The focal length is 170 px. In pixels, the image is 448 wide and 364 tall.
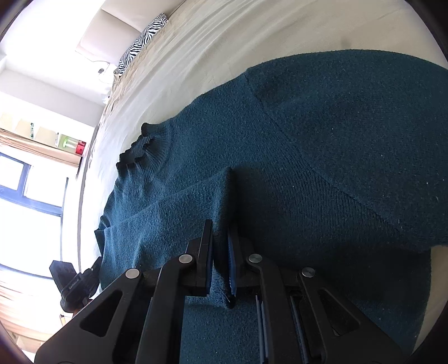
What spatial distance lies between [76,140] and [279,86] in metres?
2.424

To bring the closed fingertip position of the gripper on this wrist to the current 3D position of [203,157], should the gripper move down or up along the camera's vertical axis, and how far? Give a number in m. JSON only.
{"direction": "up", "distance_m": 0.057}

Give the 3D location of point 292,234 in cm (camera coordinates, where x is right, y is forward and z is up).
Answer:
(4.2, 9.0, -3.1)

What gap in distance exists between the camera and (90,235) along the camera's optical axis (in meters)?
0.409

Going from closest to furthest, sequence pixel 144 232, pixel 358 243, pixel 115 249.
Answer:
pixel 358 243 → pixel 144 232 → pixel 115 249

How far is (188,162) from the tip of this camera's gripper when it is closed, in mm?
70

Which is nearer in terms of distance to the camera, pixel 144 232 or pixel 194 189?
pixel 194 189

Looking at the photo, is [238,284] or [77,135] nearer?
[238,284]

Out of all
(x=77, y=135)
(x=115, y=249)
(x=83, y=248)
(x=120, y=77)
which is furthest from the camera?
(x=77, y=135)

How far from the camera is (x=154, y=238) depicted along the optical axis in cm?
15.9

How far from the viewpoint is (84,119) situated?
1.405 m

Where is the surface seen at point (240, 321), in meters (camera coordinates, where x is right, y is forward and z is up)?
(0.015, 0.090, -0.098)

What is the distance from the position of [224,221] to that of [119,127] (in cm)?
44.6

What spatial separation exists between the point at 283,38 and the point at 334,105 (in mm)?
117

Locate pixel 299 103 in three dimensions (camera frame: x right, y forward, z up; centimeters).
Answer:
(5.3, 9.8, 5.1)

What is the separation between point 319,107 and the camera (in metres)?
0.088

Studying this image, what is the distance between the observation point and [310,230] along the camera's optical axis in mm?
84

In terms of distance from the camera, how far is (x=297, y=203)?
0.301ft

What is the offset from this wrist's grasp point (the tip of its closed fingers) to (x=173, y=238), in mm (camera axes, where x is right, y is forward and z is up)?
(-41, 14, -15)

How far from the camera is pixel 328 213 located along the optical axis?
3.12 inches

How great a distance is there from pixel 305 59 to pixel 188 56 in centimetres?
23.5

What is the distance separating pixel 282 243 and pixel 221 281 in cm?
4.7

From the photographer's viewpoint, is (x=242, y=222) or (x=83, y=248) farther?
(x=83, y=248)

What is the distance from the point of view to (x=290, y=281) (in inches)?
2.44

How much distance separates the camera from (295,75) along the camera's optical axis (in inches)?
4.06

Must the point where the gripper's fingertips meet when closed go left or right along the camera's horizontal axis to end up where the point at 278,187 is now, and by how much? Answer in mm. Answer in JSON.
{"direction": "right", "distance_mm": 35}

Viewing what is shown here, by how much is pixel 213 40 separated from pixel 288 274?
315 mm
